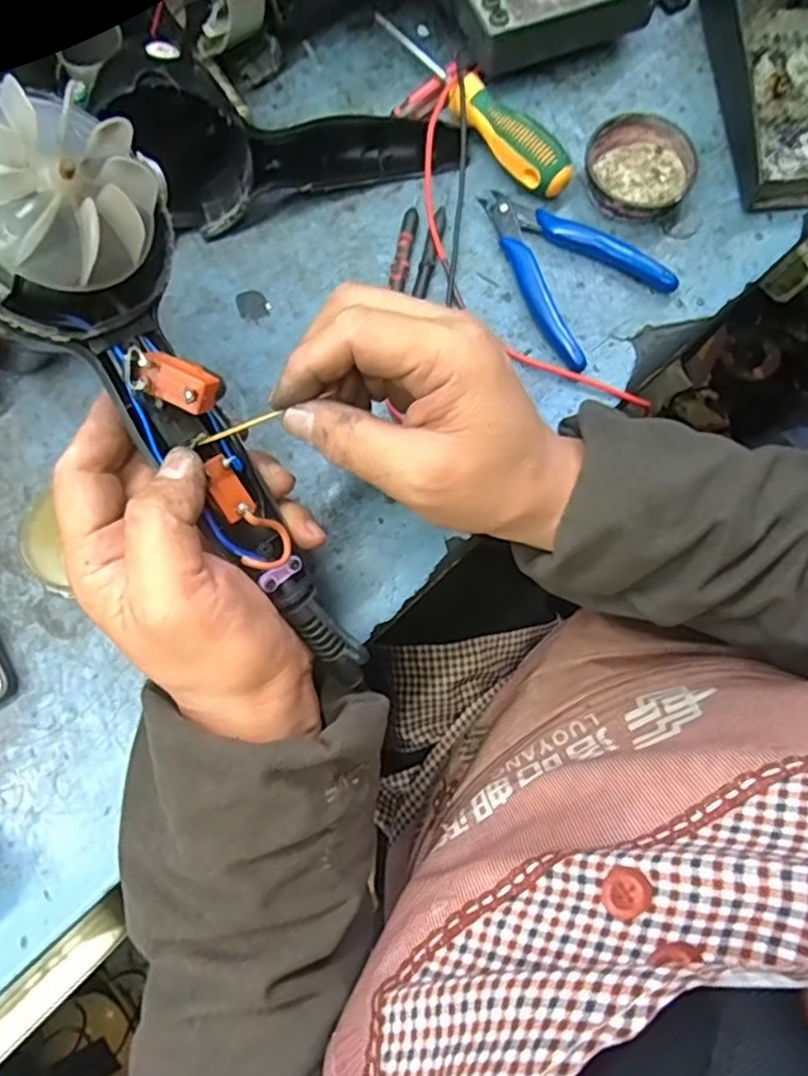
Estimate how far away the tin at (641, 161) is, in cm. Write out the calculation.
Edges: (584, 167), (698, 167)
Actual size across the line of sight ≈ 6.7 cm
Size in the image = 698 - 584 = 114 px
Focal length ≈ 660 px
Distance from the camera = focal length · actual size / size in the image = 660 · 6.7 / 114 = 38.8 cm
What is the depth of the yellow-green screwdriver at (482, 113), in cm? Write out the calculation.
Edges: (376, 14), (560, 193)
Actual size across the line of sight ≈ 15.4 cm
Size in the image = √((560 - 376)² + (193 - 14)²) = 257 px
Distance from the camera = focal length · actual size / size in the image = 660 · 15.4 / 257 = 39.5 cm
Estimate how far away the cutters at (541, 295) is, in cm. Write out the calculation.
Edges: (479, 199), (677, 287)
Actual size across the line of sight ≈ 12.5 cm
Size in the image = √((677 - 479)² + (287 - 199)²) = 217 px
Distance from the camera = focal length · actual size / size in the image = 660 · 12.5 / 217 = 38.0 cm
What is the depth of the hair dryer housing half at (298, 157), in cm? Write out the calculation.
Edges: (93, 85), (419, 176)
Actual size across the line of sight ≈ 18.7 cm
Size in the image = √((419 - 93)² + (176 - 85)²) = 338 px
Distance from the camera = focal length · actual size / size in the image = 660 · 18.7 / 338 = 36.5 cm
